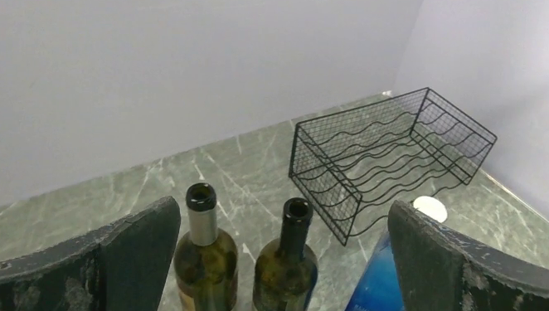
[request] How much is the distance from the spot at (65, 133) to the rack at pixel (390, 156) in cm?
[reply] 68.0cm.
[request] The rack at pixel (390, 156) is how far from the camera in cm?
[reply] 85.2cm.
[request] What's the range from the camera to the spot at (65, 133) in cm?
[reply] 65.0cm.
